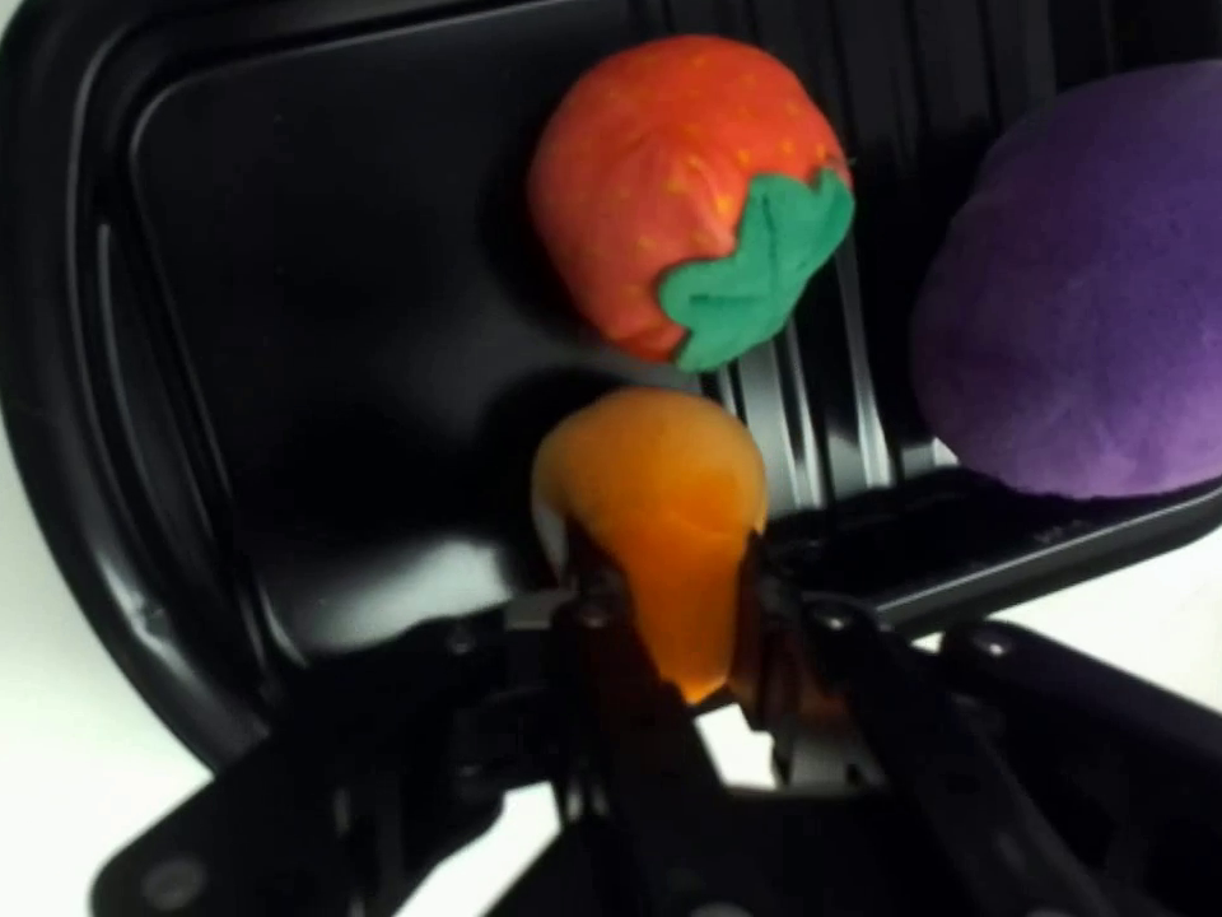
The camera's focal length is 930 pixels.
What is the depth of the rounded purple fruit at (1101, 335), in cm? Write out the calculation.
Actual span ≈ 7.4 cm
Opposite edges: (1101, 80), (1101, 497)
Span in pixels = 497 - 80 = 417 px
Distance from the camera = focal length · actual span / span in pixels = 930 · 7.4 / 417 = 16.5 cm
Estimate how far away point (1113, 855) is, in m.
0.105
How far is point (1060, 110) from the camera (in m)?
0.167
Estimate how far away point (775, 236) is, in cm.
14.3
